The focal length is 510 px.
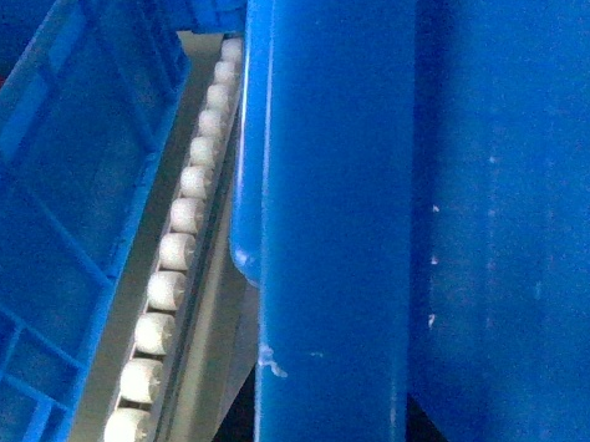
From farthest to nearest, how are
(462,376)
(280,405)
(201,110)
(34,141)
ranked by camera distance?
(201,110)
(34,141)
(462,376)
(280,405)

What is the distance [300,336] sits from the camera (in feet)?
0.199

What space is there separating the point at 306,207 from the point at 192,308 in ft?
1.063

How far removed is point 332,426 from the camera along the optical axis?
6.0cm

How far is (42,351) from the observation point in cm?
29.4

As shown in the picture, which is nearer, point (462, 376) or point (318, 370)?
point (318, 370)

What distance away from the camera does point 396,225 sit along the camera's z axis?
0.204 ft

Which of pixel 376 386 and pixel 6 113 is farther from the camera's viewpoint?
pixel 6 113

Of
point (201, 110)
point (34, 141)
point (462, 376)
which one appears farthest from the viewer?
point (201, 110)

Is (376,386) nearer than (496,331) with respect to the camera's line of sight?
Yes

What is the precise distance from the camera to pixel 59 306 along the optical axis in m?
0.313

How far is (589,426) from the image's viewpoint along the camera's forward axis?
19.6cm

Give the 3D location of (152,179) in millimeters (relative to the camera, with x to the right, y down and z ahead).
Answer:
(-118, -34, 415)

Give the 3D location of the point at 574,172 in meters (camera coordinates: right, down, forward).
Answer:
(0.117, -0.020, 0.219)

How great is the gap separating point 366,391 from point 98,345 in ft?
1.160

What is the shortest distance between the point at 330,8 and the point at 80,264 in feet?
1.030

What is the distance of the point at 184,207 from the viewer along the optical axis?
1.319 ft

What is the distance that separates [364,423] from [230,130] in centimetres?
39.5

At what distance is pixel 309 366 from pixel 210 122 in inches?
15.72

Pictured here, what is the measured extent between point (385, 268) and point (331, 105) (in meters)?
0.021

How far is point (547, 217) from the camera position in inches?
8.47

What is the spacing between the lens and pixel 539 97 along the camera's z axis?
0.224 m

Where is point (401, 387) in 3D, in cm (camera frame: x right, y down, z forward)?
(1.3, 2.0, 6.0)
